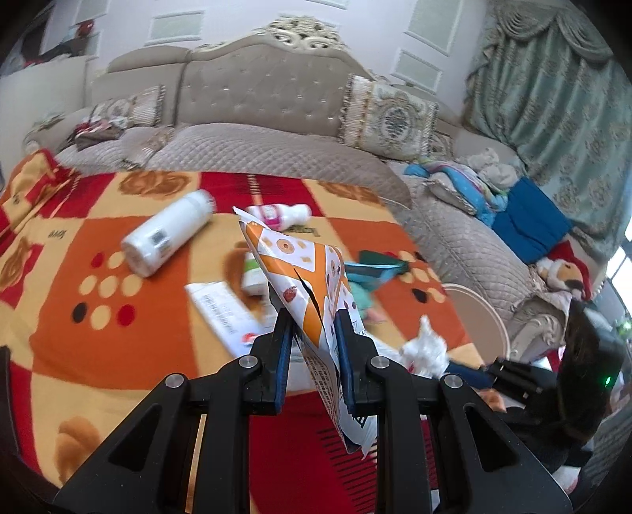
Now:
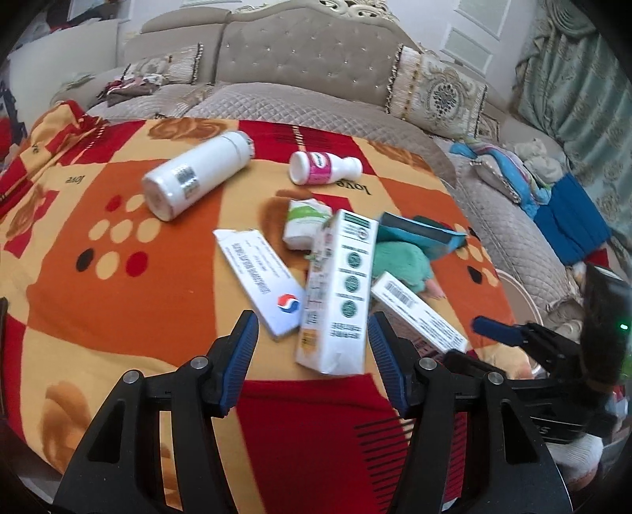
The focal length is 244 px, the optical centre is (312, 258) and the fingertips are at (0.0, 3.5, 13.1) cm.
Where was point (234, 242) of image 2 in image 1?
[204, 294]
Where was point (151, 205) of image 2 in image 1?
[132, 263]
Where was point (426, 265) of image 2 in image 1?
[363, 297]
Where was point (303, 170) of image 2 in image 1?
[256, 223]
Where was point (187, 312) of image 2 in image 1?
[173, 353]
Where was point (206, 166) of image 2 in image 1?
[175, 227]
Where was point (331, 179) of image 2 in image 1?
[283, 227]
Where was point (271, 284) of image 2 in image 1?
[237, 326]
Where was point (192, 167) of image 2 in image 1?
[163, 229]
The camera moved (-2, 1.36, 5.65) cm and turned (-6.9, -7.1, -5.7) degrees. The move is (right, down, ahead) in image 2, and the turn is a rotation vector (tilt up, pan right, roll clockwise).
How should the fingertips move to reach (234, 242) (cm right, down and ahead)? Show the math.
Same point in image 1: (204, 294)
Lens distortion: too large to triangulate
Depth by eye ≈ 22.8 cm
Right of the camera ≈ -7.6 cm
Down from the camera ≈ -1.5 cm
From the fingertips = (right, down, depth) - fingertips = (-7.6, -1.5, 22.8) - (0.0, 3.5, 13.1) = (-7.6, -5.0, 9.7) cm
Between the fingers? no
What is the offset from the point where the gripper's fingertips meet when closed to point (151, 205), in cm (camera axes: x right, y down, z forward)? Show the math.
Same point in image 1: (132, 263)
Lens distortion: too large to triangulate
Depth by eye ≈ 24.2 cm
Right of the camera ≈ -19.4 cm
Down from the camera ≈ -6.4 cm
From the fingertips = (right, down, depth) - fingertips = (-19.4, -6.4, 24.2) - (0.0, 3.5, 13.1) = (-19.4, -9.9, 11.1) cm
Between the fingers? no
